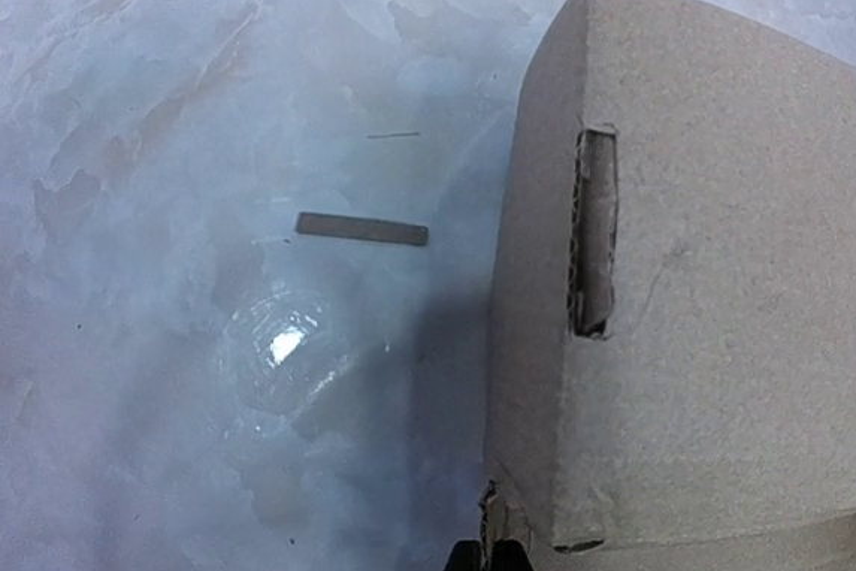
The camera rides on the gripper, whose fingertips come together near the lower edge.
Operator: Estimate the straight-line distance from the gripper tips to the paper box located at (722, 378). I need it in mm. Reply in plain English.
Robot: 57 millimetres, roughly.
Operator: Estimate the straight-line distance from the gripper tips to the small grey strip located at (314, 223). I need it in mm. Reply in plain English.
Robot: 82 millimetres, roughly.
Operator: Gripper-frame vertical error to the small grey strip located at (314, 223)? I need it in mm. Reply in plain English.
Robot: Move 51 millimetres up.
